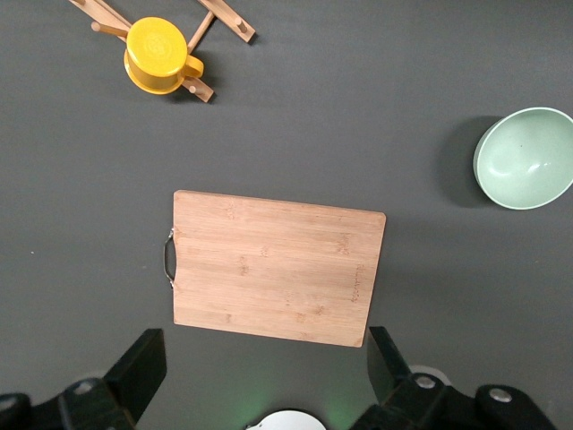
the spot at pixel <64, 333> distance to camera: 63.8 centimetres
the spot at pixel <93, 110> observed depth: 52.5 centimetres
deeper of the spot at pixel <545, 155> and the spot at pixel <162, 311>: the spot at pixel <162, 311>
